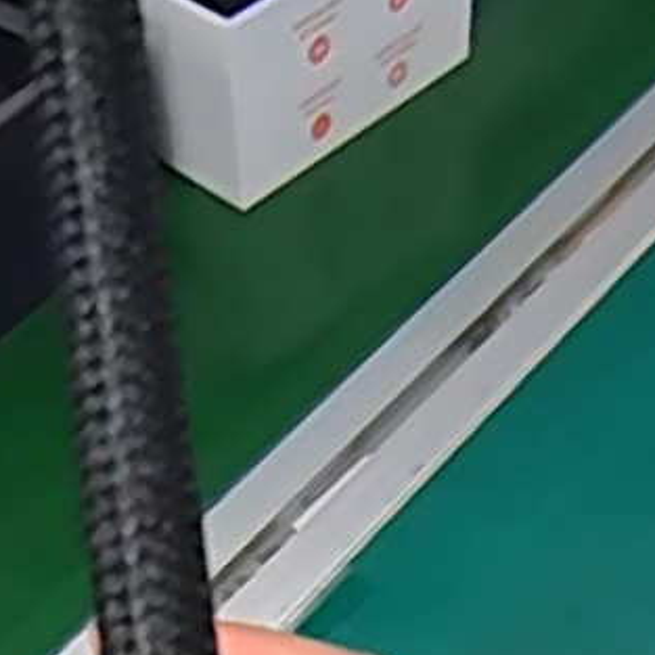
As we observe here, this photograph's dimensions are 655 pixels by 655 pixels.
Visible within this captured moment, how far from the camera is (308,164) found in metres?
0.53

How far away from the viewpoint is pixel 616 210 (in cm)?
51.7

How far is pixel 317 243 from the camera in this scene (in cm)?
56.1

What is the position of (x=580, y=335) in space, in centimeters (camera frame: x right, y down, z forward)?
(7.6, 0.3, 47.2)

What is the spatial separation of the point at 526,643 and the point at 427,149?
25.1cm

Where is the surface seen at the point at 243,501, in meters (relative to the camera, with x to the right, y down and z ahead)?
(-0.025, 0.051, 0.450)

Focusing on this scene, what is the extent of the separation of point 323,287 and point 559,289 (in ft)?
0.36

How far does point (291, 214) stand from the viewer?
545 mm

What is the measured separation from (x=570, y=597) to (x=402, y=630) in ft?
0.15

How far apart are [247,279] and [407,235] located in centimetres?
8.8

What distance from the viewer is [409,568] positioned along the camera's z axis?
0.41m

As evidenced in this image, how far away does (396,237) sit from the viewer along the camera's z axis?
1.968 feet

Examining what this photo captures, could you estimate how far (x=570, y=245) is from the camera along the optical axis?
509 millimetres

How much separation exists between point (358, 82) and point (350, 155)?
0.03 meters

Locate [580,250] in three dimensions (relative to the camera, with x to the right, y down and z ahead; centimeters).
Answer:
(8.1, -2.5, 50.5)

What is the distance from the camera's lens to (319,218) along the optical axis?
560 millimetres

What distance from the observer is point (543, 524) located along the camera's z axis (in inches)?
16.62
